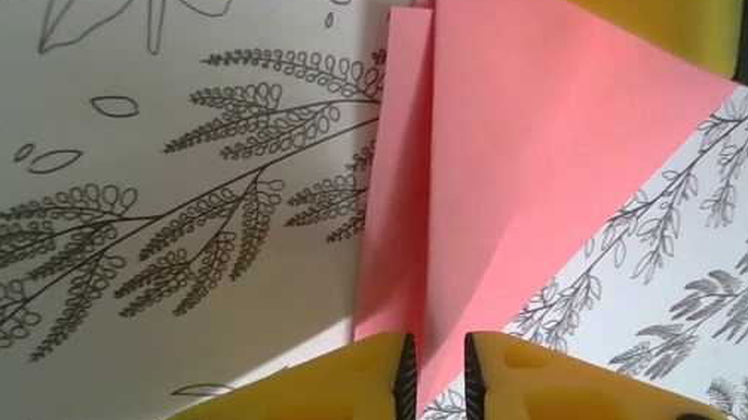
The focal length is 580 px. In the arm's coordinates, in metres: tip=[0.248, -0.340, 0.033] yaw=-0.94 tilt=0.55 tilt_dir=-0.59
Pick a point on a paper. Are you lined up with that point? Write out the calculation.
Paper: pixel (558, 110)
Spot straight below the gripper: (395, 309)
Offset right in the picture ~ 0.037 m
Offset up in the picture ~ 0.034 m
Picture right, in the arm's axes = (cos(yaw), sin(yaw)) = (cos(-0.94), sin(-0.94)) = (0.590, -0.808)
Picture up, in the arm's axes = (-sin(yaw), cos(yaw)) = (0.808, 0.590)
Move = offset right * picture right + offset up * picture up = 0.037 * (0.590, -0.808) + 0.034 * (0.808, 0.590) = (0.049, -0.010) m
Goal = tip + move = (0.248, -0.340) + (0.049, -0.010) = (0.297, -0.350) m
Distance to move = sqrt(0.049**2 + (-0.010)**2) = 0.050 m
Lined up (within 0.02 m)? 0.050 >= 0.02, so no
